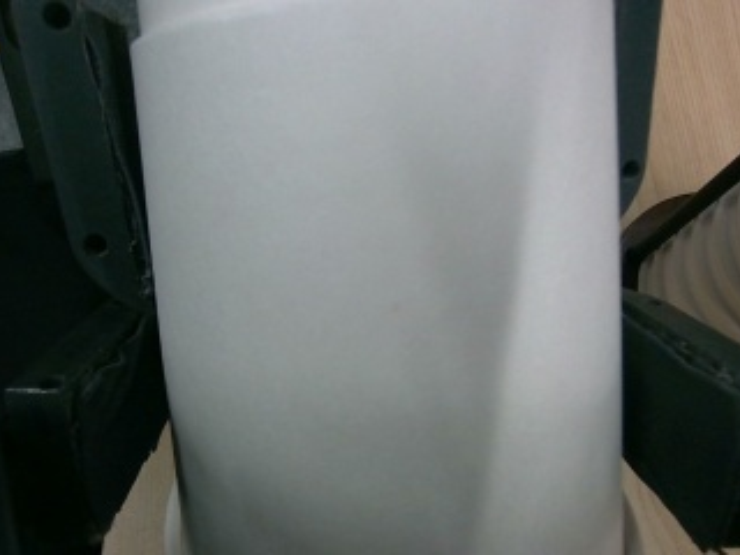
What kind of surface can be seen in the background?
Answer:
A light brown surface with a wood-like grain is visible in the background.
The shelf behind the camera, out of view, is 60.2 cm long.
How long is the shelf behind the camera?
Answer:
The shelf behind the camera is 60.2 cm long.
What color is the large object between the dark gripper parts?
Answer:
White
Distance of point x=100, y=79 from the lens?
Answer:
2.3 in
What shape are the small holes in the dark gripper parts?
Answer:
Round
